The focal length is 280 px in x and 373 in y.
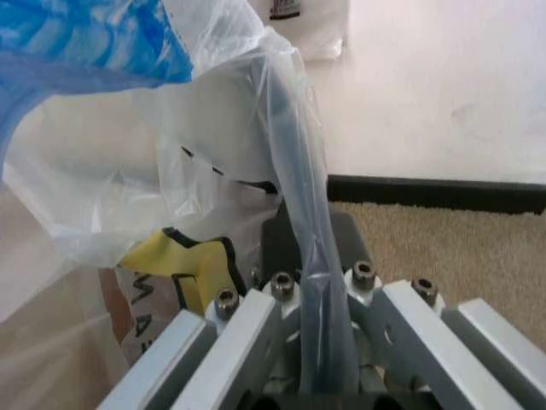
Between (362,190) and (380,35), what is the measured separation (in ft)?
0.700

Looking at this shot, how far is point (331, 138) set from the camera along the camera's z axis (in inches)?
17.93

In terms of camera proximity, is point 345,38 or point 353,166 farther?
point 353,166

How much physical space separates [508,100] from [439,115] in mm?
83

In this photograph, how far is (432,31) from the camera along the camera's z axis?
33.8cm

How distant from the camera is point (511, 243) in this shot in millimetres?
453

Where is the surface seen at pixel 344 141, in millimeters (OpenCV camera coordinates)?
(121, -81, 455)

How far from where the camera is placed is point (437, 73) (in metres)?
0.367

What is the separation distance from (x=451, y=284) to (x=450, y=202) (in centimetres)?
11.8

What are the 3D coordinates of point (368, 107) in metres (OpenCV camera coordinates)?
(0.146, -0.111, 0.412)

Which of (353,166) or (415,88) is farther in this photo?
(353,166)

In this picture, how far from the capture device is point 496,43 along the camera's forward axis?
13.19 inches

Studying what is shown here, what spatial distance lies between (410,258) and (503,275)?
0.442 ft

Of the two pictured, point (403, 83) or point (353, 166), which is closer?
point (403, 83)

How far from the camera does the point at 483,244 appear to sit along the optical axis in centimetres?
45.8

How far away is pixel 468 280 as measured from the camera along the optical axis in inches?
17.02

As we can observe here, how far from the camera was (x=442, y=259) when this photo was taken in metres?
0.455
